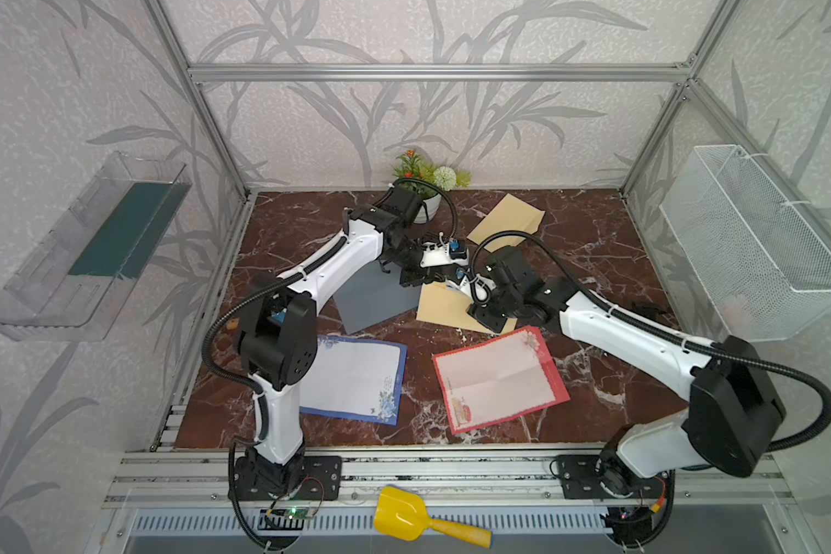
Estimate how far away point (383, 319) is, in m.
0.96
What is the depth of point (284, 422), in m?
0.58
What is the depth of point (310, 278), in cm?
53.3
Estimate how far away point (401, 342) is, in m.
0.92
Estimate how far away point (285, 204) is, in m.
1.20
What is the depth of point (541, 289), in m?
0.63
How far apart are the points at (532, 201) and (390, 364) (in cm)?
63.8
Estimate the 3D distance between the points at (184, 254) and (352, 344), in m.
0.47
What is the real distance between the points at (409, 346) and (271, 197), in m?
0.63
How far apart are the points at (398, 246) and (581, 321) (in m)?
0.31
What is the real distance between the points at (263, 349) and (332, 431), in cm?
38.7
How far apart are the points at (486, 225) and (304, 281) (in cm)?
69.9
